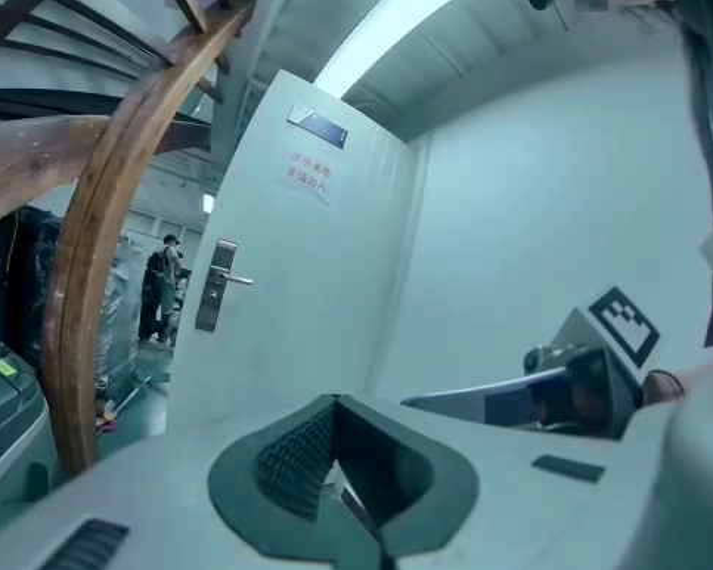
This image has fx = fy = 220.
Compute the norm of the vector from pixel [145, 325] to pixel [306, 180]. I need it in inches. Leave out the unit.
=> 130.2
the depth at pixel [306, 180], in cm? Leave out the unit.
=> 87.6
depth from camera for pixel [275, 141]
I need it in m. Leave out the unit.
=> 0.790
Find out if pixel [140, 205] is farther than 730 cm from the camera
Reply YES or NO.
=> NO.
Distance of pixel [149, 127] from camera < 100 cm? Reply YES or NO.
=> YES.
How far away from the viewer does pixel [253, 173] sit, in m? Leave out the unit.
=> 0.755
